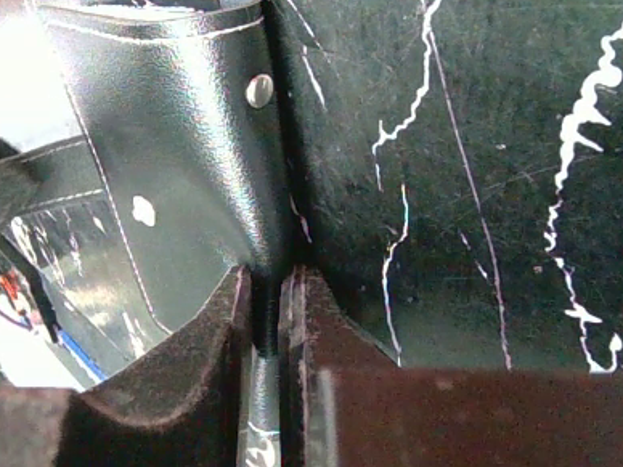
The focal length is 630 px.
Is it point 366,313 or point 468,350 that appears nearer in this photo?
point 468,350

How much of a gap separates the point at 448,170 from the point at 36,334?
1.614 ft

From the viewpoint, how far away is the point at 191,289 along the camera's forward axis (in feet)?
0.556

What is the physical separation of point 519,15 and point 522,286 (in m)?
0.045

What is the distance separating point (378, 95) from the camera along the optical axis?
0.109 meters

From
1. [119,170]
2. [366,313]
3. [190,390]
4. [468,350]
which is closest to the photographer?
[190,390]

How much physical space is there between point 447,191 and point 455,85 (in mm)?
20

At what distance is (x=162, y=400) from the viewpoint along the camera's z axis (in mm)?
74

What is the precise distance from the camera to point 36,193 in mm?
185

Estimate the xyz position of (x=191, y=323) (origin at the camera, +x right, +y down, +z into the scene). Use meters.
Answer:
(-0.020, 0.015, 0.108)

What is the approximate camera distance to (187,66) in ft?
0.382

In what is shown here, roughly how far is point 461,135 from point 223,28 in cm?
4.6

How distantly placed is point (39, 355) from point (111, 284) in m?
0.340

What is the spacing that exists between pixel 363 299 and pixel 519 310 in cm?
4.1

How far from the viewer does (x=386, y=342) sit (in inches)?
5.66

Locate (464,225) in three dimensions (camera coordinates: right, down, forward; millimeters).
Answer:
(26, -1, 108)

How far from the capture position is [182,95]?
0.122 metres

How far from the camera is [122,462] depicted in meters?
0.046

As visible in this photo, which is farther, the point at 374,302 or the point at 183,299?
the point at 183,299

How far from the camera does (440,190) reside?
4.27 inches

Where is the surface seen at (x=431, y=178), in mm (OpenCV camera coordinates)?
(21, -9, 109)

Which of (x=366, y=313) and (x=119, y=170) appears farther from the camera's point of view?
(x=119, y=170)

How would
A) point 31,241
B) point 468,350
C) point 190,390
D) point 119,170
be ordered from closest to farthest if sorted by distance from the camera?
1. point 190,390
2. point 468,350
3. point 119,170
4. point 31,241
